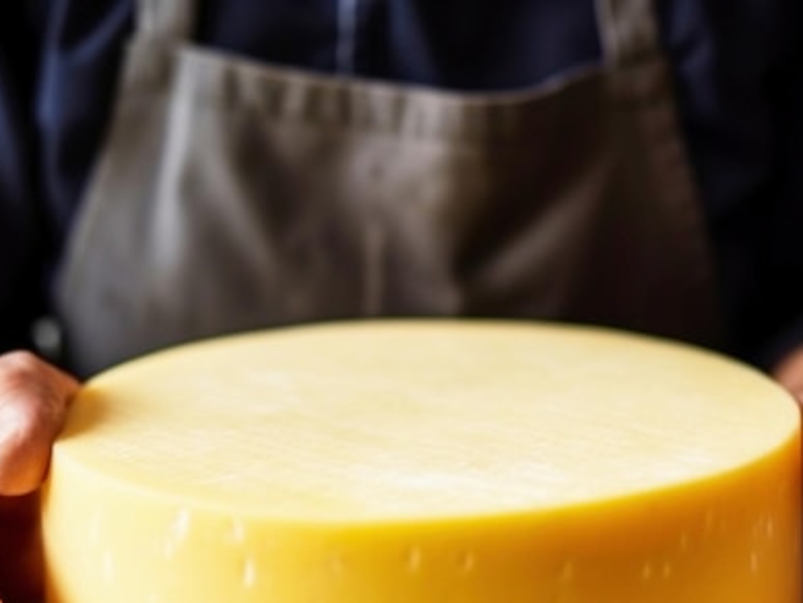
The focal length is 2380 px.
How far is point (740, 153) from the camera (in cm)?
101.6
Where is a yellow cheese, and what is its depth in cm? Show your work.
Position in the image: (426, 581)
Edge pixels: (48, 587), (797, 575)
Apparent size = √((797 − 48)² + (587 − 575)²) = 749 px
Actual size ≈ 22.5 cm
Depth = focal length × actual size ÷ apparent size = 2380 × 22.5 ÷ 749 = 71.5 cm
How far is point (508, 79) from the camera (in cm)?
100.0
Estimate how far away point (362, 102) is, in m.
0.974
